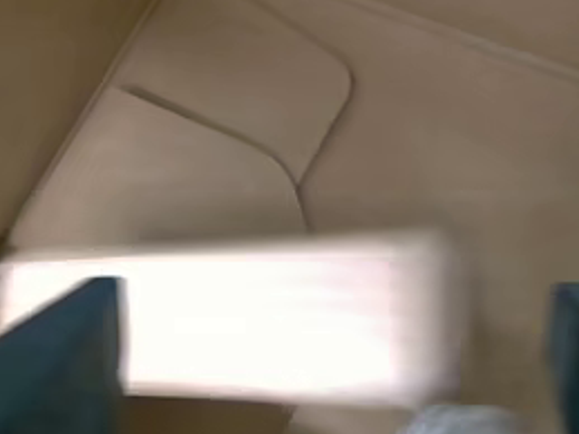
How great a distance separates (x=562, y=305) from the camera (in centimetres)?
10.9

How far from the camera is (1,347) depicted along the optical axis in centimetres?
8.5

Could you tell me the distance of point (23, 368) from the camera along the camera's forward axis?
0.265 feet

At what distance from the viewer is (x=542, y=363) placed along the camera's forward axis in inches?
10.51
